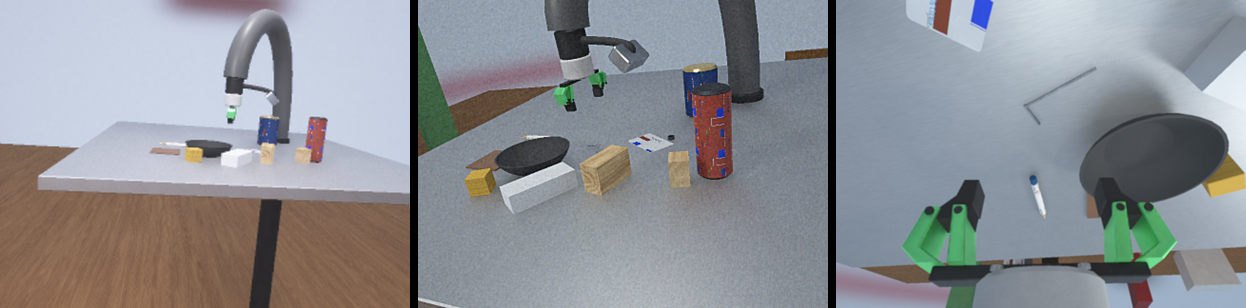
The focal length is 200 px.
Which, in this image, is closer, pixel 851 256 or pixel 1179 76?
pixel 1179 76

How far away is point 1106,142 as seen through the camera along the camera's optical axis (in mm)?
218

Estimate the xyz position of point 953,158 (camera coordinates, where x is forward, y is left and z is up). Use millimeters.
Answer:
(254, 111, -6)

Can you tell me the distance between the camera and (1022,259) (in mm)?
2559

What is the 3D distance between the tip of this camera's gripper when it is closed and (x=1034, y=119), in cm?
9.4

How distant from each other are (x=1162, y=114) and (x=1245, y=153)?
0.159m

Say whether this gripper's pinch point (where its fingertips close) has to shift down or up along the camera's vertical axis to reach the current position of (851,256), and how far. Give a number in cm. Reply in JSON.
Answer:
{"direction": "down", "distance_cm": 26.4}

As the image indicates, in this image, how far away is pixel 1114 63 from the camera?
0.164 metres

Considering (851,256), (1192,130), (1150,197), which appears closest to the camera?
(1192,130)

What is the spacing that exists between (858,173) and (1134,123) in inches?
14.03

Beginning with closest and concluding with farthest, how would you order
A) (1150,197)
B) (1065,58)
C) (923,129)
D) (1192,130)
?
(1065,58) → (1192,130) → (923,129) → (1150,197)

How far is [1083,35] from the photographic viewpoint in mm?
150

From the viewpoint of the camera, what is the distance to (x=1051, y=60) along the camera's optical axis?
16.3cm

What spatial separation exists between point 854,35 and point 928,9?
2.66 inches

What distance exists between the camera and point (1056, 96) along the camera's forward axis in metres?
0.187

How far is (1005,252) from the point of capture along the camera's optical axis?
0.501 m

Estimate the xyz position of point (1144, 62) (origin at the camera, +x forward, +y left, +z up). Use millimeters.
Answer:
(163, -84, 74)

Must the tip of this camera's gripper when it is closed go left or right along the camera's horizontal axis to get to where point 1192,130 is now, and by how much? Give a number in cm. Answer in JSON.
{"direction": "right", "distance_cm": 14.7}

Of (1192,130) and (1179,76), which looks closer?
(1179,76)

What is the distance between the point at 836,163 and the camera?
0.267 m

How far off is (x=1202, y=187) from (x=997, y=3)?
33.2 centimetres

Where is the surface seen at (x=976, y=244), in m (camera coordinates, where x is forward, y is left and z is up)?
(0.465, 0.149, -0.209)

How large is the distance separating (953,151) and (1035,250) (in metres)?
0.350

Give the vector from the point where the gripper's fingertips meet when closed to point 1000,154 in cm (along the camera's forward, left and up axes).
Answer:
(11.7, 4.8, 2.1)

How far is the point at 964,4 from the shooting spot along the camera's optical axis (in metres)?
0.138

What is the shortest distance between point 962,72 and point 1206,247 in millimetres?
578
